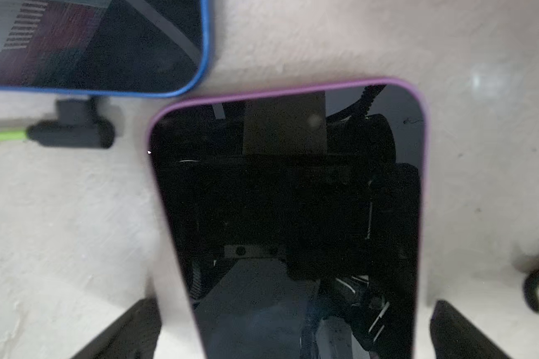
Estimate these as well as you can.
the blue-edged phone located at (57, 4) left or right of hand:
left
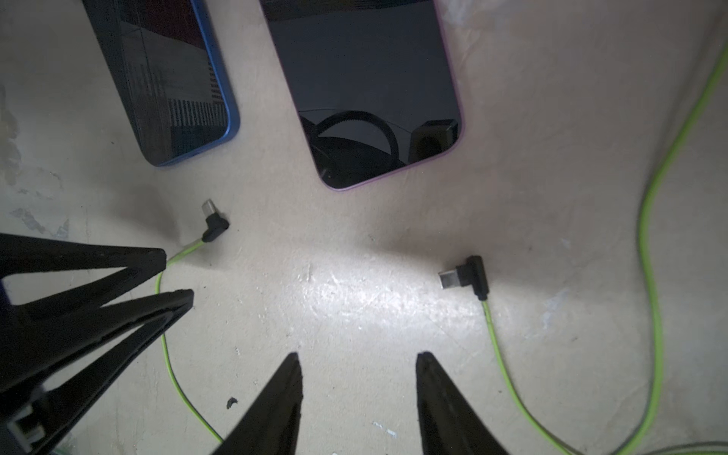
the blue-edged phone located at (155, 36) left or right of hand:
left
